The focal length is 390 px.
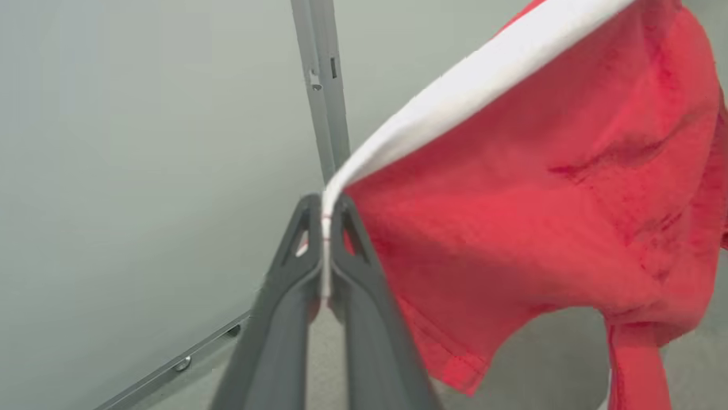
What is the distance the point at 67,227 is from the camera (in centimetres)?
36.5

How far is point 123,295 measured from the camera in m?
0.458

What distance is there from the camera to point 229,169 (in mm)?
480

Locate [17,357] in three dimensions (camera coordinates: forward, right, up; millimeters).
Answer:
(396, -397, -179)

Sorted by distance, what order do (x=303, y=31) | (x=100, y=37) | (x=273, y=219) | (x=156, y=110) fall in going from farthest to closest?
(x=273, y=219), (x=303, y=31), (x=156, y=110), (x=100, y=37)

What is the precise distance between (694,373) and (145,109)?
55.3 cm

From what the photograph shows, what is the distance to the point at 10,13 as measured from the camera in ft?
0.803

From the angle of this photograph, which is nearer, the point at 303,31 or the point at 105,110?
the point at 105,110

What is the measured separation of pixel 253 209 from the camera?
21.48 inches

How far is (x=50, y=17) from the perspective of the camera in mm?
265

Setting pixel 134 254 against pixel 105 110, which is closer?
pixel 105 110

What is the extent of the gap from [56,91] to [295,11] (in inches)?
10.53

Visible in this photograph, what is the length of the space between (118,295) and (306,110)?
0.342 metres

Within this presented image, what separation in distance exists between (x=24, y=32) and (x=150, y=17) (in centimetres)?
10.2

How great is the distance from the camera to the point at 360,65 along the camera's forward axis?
0.550 m

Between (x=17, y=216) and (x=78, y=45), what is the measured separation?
6.85 inches

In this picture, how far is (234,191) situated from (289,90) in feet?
0.504

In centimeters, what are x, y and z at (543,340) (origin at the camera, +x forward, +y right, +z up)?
(39.4, 17.0, -12.9)

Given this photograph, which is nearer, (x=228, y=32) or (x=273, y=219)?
(x=228, y=32)

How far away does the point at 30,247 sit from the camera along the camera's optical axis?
0.346 metres

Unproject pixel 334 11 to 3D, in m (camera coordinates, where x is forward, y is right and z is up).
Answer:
(0.474, -0.035, 0.244)

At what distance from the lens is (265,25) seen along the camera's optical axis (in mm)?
415

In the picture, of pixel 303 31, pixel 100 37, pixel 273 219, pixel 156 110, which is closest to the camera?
pixel 100 37
